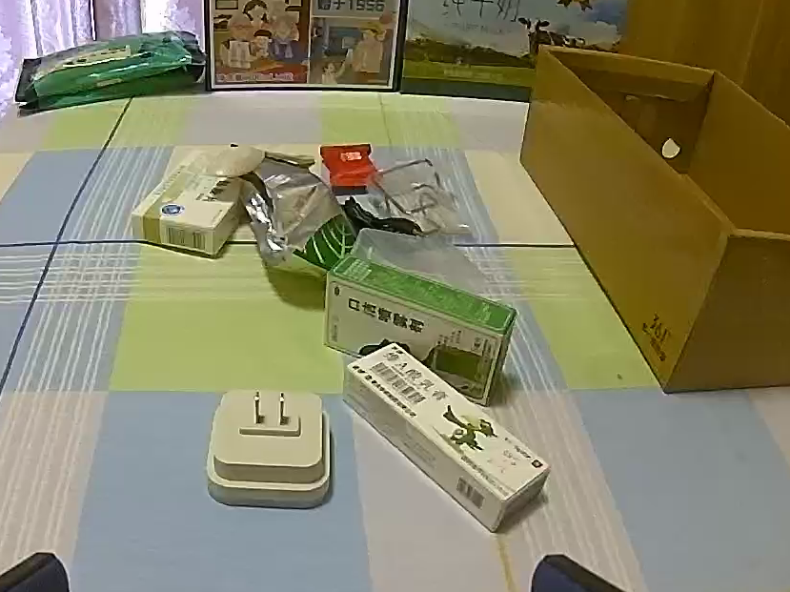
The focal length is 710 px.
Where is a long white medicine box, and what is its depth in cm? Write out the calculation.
Position in the image: (446, 448)
Edge pixels: (414, 463), (470, 401)
Size in the image = sqrt((470 - 414)^2 + (463 - 401)^2) = 84 px
Real size: about 4.7 cm
Depth = focal length * real size / size in the image = 710 * 4.7 / 84 = 39.7 cm
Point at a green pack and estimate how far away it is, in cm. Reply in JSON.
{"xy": [112, 70], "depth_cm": 73.0}
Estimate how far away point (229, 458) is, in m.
0.356
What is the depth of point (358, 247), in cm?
47.9
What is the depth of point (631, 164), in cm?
45.4
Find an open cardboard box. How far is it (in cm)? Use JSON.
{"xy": [703, 227], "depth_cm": 37.5}
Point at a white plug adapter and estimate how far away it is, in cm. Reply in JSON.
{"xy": [270, 458], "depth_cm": 35.6}
